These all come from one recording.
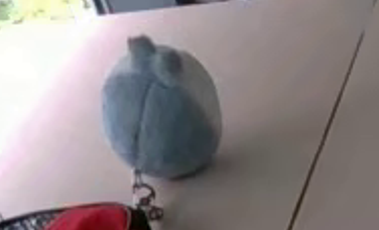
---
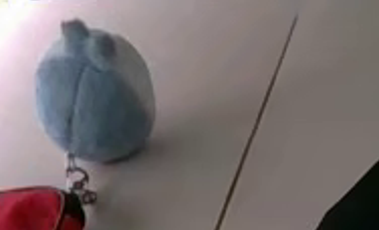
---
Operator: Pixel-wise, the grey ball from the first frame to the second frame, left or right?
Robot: left
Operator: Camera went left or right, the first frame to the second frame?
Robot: right
